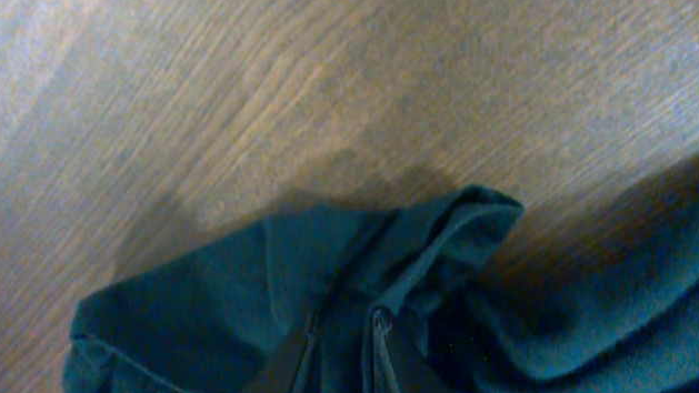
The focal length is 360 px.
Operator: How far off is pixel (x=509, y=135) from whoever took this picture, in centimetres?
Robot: 11.4 cm
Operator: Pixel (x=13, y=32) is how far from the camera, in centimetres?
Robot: 18.4 cm
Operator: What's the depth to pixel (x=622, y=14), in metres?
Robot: 0.102 m
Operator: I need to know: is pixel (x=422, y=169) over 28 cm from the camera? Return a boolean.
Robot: false
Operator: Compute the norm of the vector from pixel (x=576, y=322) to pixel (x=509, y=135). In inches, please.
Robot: 2.2 in
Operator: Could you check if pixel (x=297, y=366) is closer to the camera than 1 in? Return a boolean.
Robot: false
